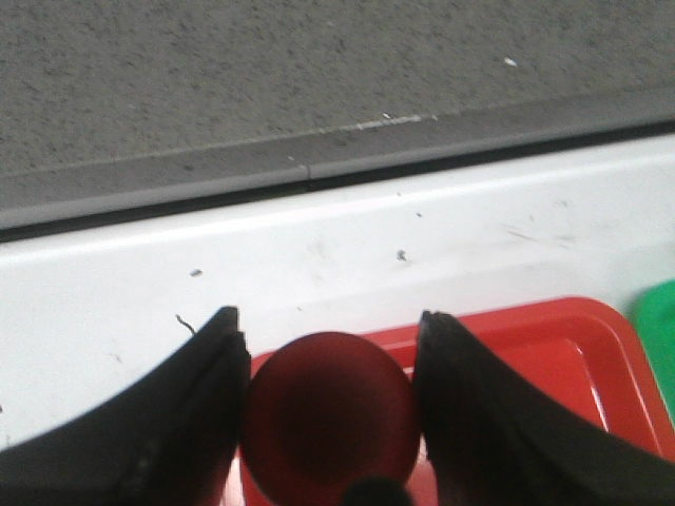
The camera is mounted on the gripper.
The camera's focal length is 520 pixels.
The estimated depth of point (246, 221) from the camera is 38.0 centimeters.
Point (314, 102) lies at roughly 30.7 centimeters from the camera.
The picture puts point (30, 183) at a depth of 29.6 centimeters.
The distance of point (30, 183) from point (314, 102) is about 16.9 centimeters.
